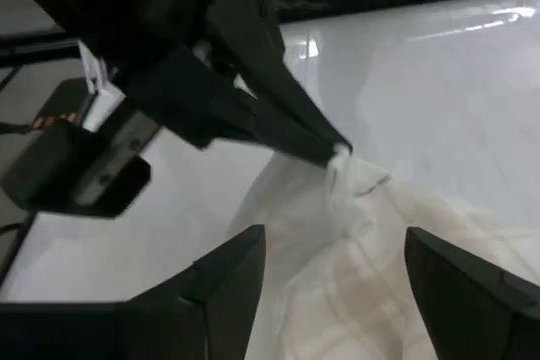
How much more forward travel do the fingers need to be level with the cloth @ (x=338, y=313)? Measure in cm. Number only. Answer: 6.6
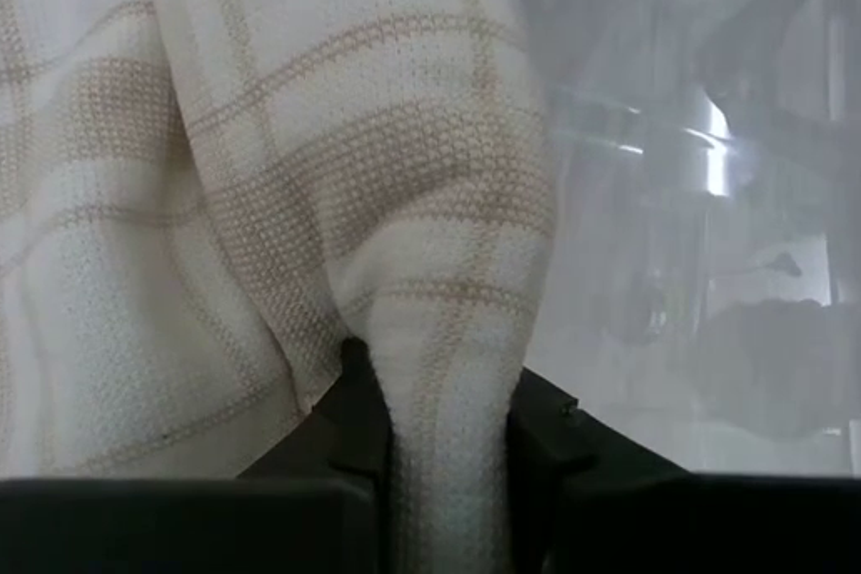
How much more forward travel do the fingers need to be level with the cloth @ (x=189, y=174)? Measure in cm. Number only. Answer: 2.2
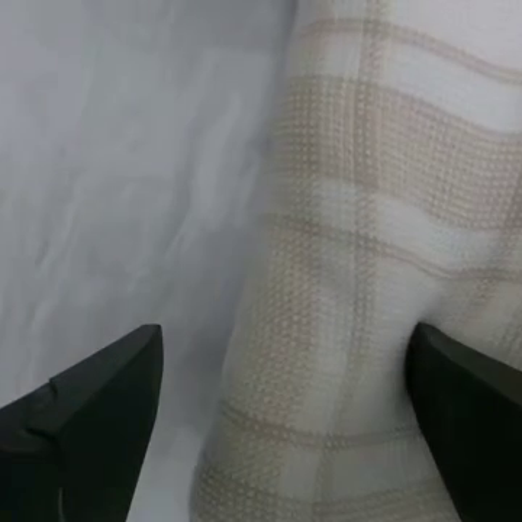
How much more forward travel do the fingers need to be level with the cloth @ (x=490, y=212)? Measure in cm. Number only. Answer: 1.1
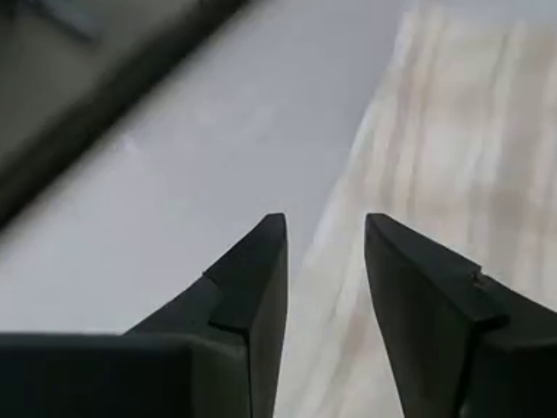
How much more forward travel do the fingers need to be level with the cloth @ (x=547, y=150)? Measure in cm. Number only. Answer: 15.1
